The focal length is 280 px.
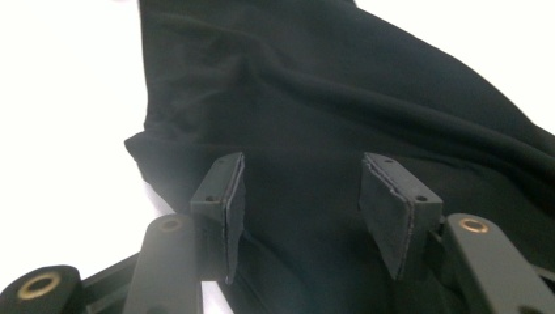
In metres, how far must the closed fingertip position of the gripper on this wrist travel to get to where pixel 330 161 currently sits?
0.040

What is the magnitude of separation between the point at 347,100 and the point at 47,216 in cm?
17.7

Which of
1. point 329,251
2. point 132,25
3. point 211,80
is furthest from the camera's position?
point 132,25

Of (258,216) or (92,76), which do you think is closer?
(258,216)

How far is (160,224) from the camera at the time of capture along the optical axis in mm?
70

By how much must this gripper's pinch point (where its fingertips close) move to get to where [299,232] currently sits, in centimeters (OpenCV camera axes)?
(0.1, 2.3, 0.7)

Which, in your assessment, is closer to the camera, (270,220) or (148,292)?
(148,292)

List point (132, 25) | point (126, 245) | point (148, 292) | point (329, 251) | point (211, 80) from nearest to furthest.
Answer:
point (148, 292), point (329, 251), point (126, 245), point (211, 80), point (132, 25)

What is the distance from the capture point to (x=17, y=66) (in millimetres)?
217

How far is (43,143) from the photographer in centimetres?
17.8

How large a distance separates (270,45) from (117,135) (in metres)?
0.118

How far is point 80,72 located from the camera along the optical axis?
21.2 cm

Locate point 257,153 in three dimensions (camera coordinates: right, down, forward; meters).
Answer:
(-0.010, -0.002, 0.152)

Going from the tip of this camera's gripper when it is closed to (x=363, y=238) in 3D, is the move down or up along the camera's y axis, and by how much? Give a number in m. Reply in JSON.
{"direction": "down", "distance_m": 0.024}

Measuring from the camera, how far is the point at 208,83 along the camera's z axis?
0.598ft

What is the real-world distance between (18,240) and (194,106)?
4.46 inches

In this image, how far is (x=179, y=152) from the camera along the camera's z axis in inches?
6.17

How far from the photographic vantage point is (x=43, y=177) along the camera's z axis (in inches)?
6.49

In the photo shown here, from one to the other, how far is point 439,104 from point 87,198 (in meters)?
0.211

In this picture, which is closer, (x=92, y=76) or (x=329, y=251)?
(x=329, y=251)

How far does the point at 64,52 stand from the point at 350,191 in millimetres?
244

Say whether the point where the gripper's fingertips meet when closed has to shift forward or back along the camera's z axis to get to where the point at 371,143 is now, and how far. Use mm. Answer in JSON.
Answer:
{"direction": "forward", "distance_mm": 46}

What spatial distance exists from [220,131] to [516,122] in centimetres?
16.5

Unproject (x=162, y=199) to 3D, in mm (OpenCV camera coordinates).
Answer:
(-58, 21, 145)

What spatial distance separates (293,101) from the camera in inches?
6.82

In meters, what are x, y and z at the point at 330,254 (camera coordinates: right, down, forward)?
(0.021, 0.037, 0.109)

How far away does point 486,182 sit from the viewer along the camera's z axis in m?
0.138
